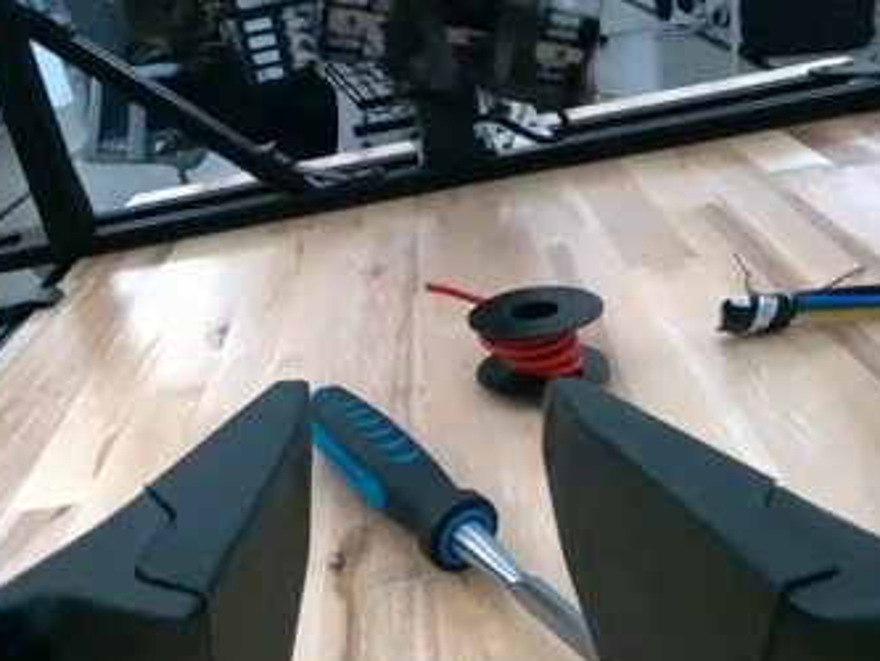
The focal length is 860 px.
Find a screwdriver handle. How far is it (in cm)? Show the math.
Pixel: (384, 466)
Opposite edges: (369, 503), (418, 447)
Apparent span = sqrt((418 - 369)^2 + (503 - 447)^2) = 74 px
True span ≈ 3.1 cm
Depth = focal length * true span / apparent span = 860 * 3.1 / 74 = 36.0 cm
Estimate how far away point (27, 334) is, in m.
0.65
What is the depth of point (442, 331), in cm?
51.4
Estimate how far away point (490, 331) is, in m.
0.42
